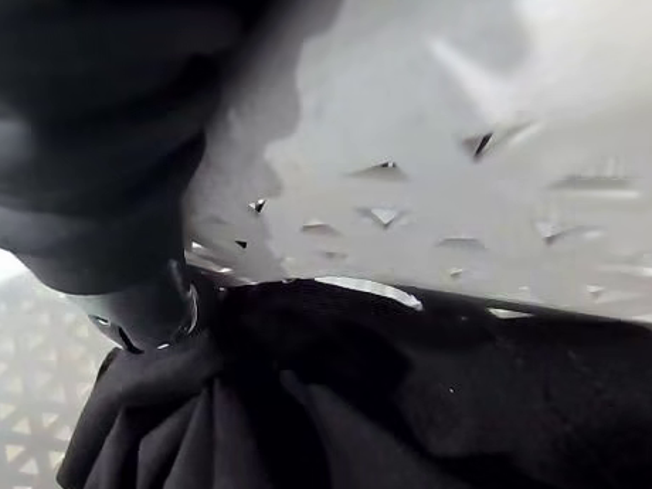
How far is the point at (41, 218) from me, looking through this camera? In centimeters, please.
around 5.1 centimetres

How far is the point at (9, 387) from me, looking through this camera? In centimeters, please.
around 15.9 centimetres

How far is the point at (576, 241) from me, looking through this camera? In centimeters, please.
around 6.3 centimetres

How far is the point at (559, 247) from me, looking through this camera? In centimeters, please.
around 6.4 centimetres

